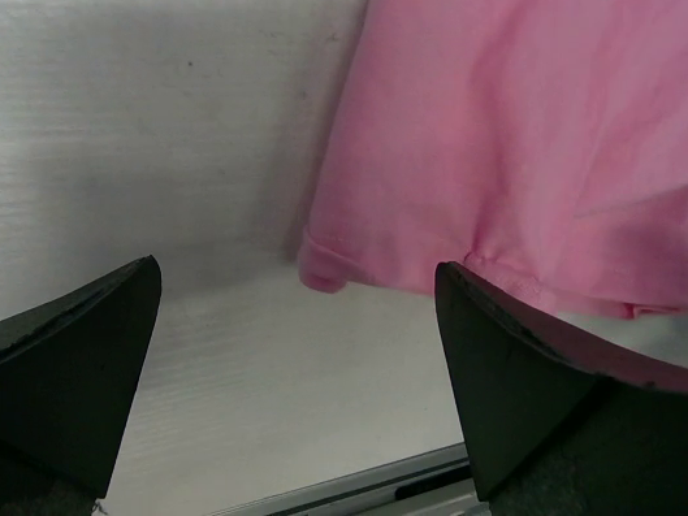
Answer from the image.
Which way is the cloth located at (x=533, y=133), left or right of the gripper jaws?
Right, no doubt.
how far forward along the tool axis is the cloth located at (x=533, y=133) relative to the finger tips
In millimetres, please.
I'd say 64 mm.
